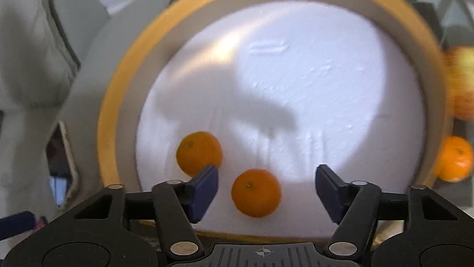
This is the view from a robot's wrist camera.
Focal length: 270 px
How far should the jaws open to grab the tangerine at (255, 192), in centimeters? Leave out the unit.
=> 4
